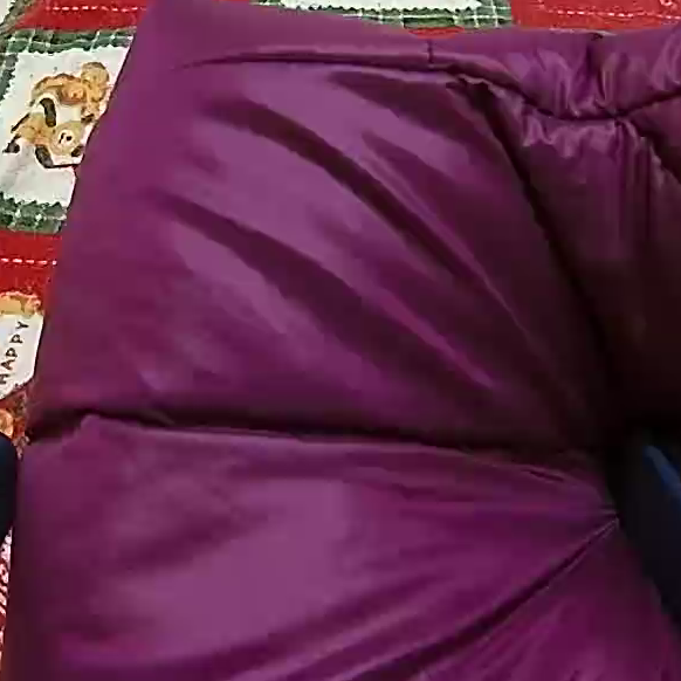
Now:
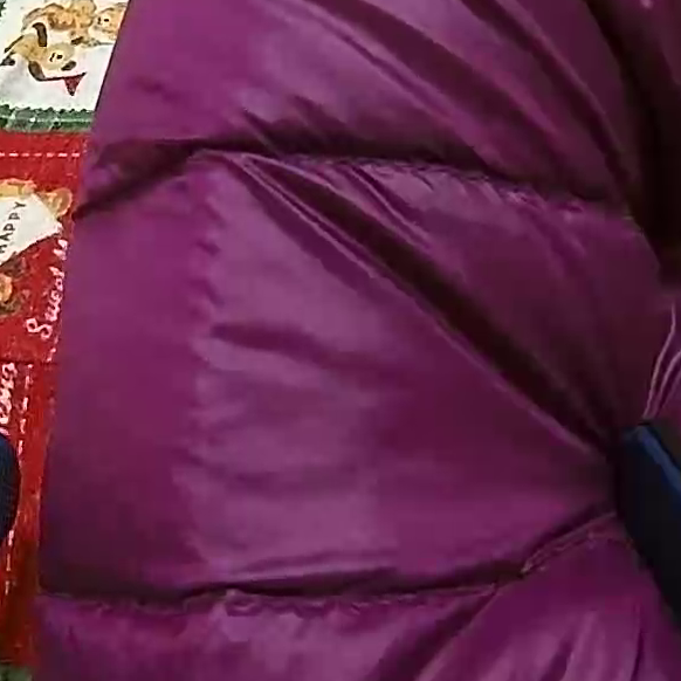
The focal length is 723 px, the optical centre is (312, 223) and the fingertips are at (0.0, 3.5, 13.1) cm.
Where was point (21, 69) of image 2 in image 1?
[27, 155]
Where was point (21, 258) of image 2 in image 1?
[23, 392]
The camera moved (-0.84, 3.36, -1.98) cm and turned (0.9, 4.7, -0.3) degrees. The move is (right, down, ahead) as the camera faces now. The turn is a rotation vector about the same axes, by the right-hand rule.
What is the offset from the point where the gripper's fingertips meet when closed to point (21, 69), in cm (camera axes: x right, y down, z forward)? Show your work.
Match in image 1: (27, 155)
Lens distortion: too large to triangulate
Depth by eye ≈ 22.8 cm
Right of the camera ≈ -9.9 cm
Down from the camera ≈ -5.2 cm
From the fingertips = (right, down, depth) − fingertips = (-9.9, -5.2, 22.8) − (0.0, 3.5, 13.1) = (-9.9, -8.7, 9.7) cm
If I closed now, would that point be between the fingertips? no
